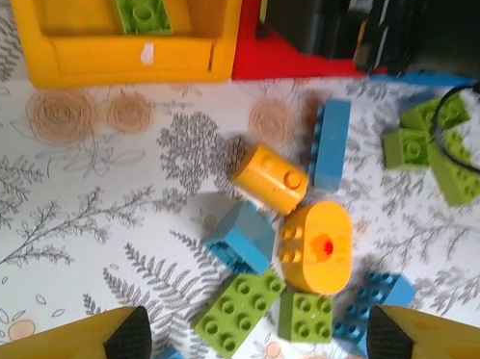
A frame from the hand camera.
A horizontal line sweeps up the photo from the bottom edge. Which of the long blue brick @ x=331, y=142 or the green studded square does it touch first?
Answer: The green studded square.
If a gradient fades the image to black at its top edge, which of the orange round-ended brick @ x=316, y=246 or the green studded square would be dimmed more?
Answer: The orange round-ended brick.
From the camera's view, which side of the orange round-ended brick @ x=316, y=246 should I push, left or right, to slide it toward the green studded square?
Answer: Right.
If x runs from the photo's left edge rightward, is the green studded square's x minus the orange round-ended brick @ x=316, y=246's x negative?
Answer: Yes.
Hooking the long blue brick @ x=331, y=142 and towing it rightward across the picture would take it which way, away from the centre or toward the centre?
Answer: Away from the centre.
